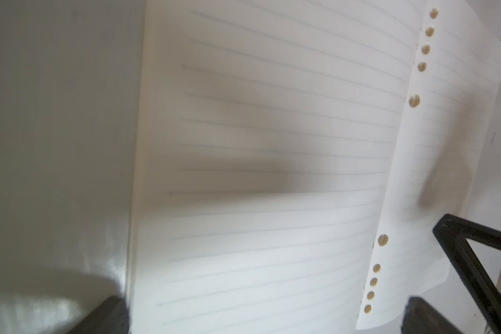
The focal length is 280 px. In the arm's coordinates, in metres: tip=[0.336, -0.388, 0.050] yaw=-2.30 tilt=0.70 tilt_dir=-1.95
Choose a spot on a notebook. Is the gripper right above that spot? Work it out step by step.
Notebook: pixel (321, 66)
Spot straight below the gripper: (222, 266)
Offset right in the picture ≈ 0.049 m
Offset up in the picture ≈ 0.076 m
Picture right, in the arm's axes = (cos(yaw), sin(yaw)) = (cos(-2.30), sin(-2.30)) = (-0.666, -0.746)
Picture up, in the arm's axes = (-sin(yaw), cos(yaw)) = (0.746, -0.666)
Move = offset right × picture right + offset up × picture up = 0.049 × (-0.666, -0.746) + 0.076 × (0.746, -0.666) = (0.024, -0.087) m
New position = tip + move = (0.336, -0.388) + (0.024, -0.087) = (0.360, -0.475) m
Distance to move = √(0.024² + (-0.087)²) = 0.090 m
Lined up (within 0.02 m)? 0.090 ≥ 0.02, so no
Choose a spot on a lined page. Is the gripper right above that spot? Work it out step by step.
Lined page: pixel (444, 127)
Spot straight below the gripper: (222, 266)
Offset right in the picture ≈ 0.176 m
Offset up in the picture ≈ 0.038 m
Picture right, in the arm's axes = (cos(yaw), sin(yaw)) = (cos(-2.30), sin(-2.30)) = (-0.666, -0.746)
Picture up, in the arm's axes = (-sin(yaw), cos(yaw)) = (0.746, -0.666)
Move = offset right × picture right + offset up × picture up = 0.176 × (-0.666, -0.746) + 0.038 × (0.746, -0.666) = (-0.089, -0.157) m
New position = tip + move = (0.336, -0.388) + (-0.089, -0.157) = (0.247, -0.545) m
Distance to move = √((-0.089)² + (-0.157)²) = 0.180 m
Lined up (within 0.02 m)? 0.180 ≥ 0.02, so no
